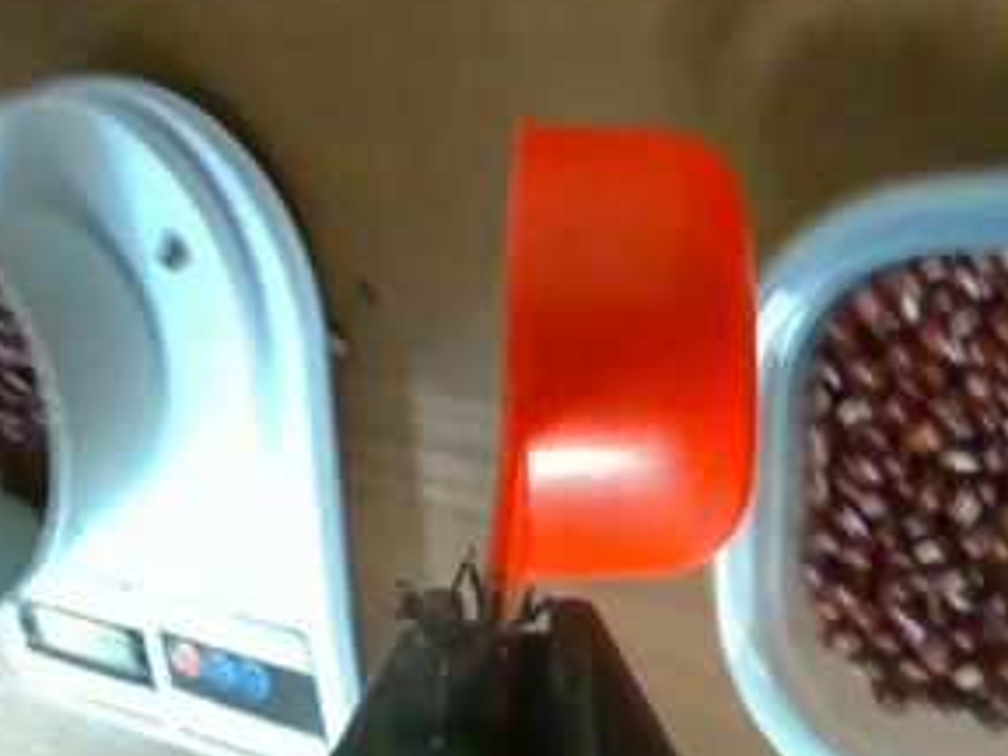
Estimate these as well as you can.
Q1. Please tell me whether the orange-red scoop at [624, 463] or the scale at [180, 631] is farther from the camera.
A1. The scale, it's more distant.

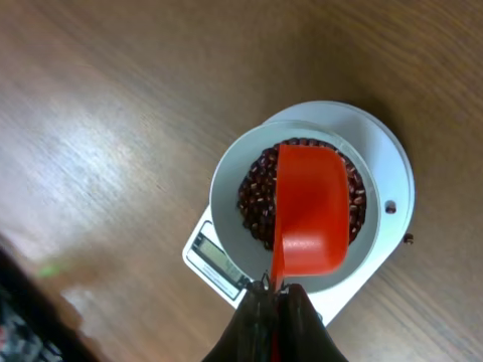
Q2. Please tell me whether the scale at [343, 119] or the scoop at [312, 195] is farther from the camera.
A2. The scale, it's more distant.

